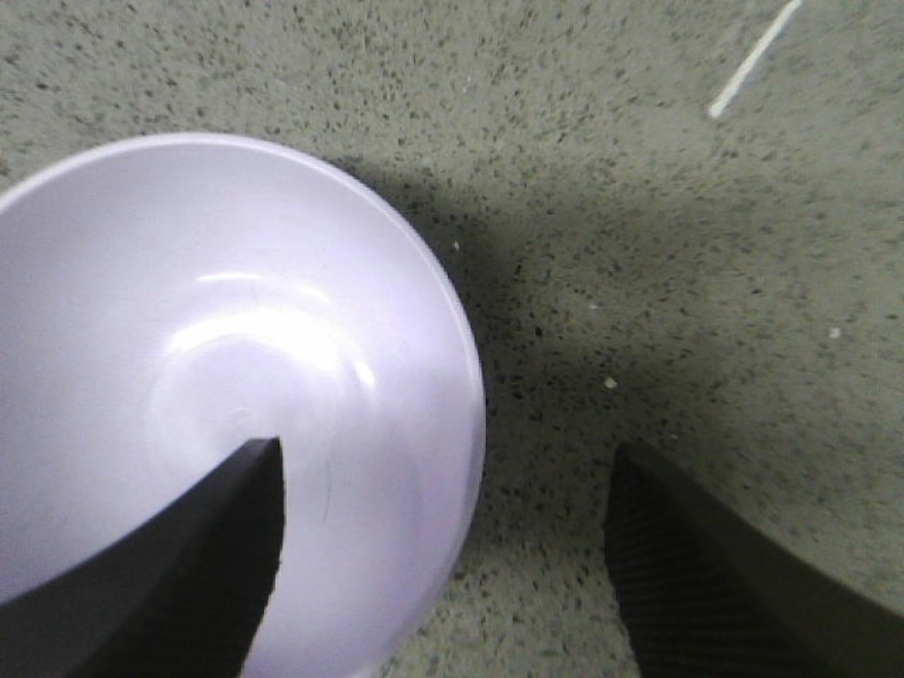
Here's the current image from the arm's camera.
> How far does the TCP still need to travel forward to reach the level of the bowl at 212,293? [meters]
approximately 0.087 meters
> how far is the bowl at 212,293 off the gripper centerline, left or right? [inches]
left: 2.6 inches
